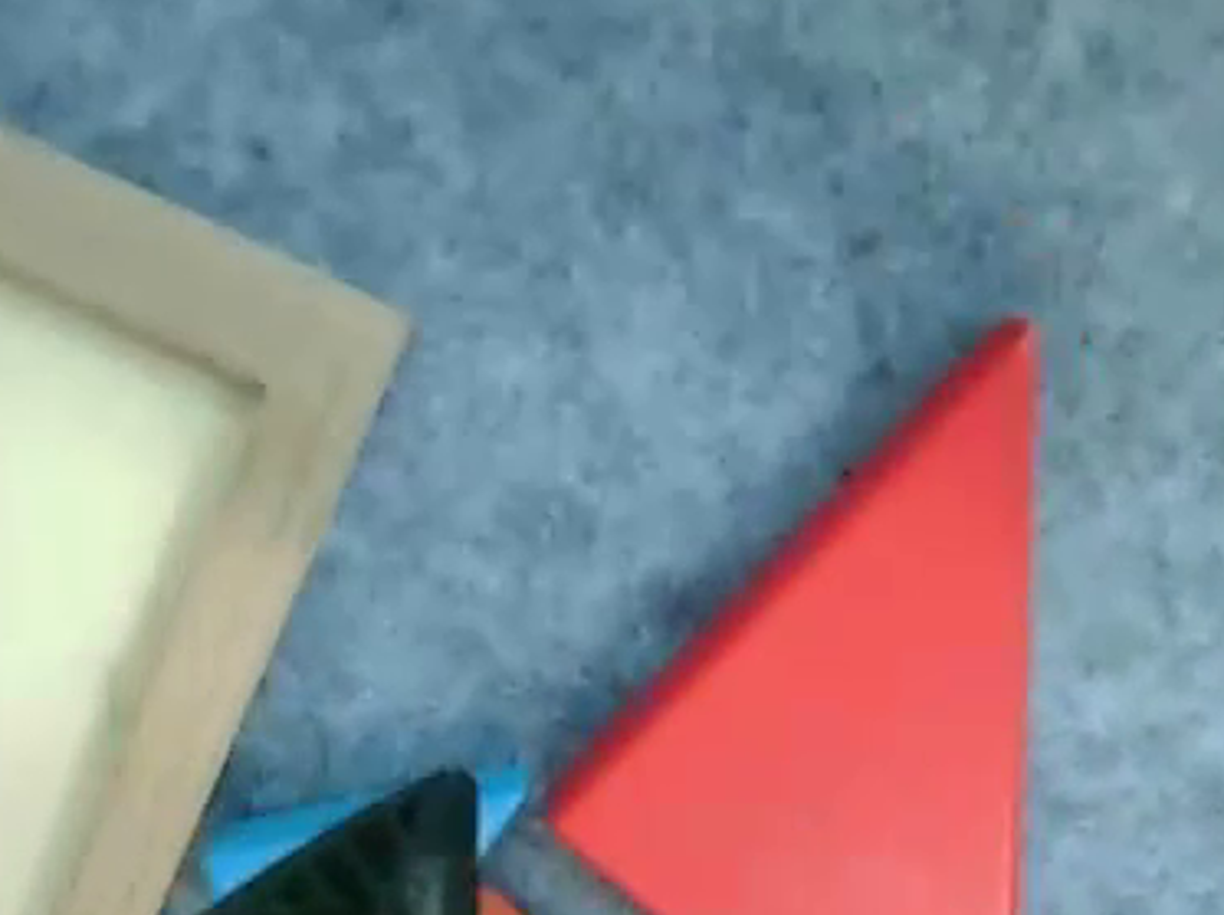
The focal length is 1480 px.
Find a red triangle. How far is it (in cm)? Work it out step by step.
Location: (802, 801)
Edge pixels: (597, 740), (1020, 753)
Apparent size = √((1020 - 597)² + (753 - 740)²) = 423 px
Actual size ≈ 4.2 cm
Depth = focal length · actual size / apparent size = 1480 · 4.2 / 423 = 14.7 cm
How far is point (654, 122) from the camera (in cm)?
13.7
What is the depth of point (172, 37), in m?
0.135
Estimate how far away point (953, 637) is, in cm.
14.2
